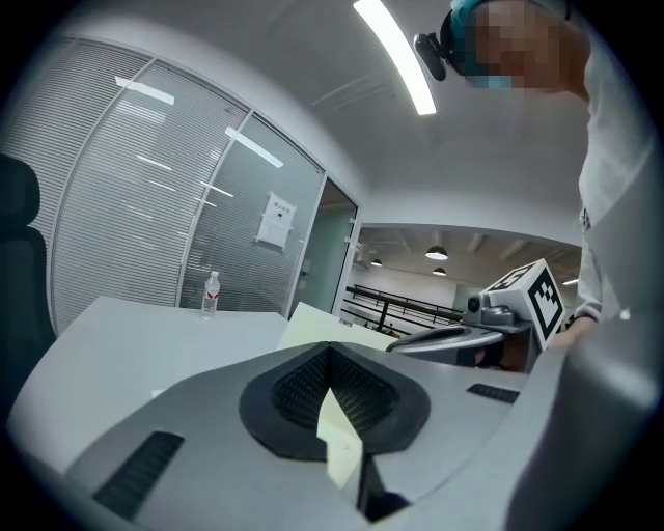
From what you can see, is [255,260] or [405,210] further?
[405,210]

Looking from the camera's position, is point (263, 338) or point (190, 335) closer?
point (190, 335)

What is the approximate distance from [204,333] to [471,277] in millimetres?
6265

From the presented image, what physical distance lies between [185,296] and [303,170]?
1628 mm

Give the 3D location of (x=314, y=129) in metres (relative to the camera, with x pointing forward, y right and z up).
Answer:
(1.554, -0.191, 1.695)

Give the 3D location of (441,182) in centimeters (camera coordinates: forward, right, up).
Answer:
(188.8, 166.2, 127.1)

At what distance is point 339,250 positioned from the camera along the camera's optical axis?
2327mm

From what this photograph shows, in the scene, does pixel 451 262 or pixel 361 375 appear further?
pixel 451 262

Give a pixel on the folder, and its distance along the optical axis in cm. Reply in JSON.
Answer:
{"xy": [316, 320], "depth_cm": 40.3}

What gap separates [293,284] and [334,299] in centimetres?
86.7

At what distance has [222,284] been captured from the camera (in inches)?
44.47

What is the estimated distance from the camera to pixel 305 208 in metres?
1.65

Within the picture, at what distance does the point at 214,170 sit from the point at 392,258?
17.227 feet

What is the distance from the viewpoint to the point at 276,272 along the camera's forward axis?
1.50 meters

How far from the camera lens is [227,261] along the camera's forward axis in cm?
114.2

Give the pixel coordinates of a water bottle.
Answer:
[210, 294]

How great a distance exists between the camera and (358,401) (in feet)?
0.22

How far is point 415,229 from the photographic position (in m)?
2.21

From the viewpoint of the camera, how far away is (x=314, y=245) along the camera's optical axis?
1984mm
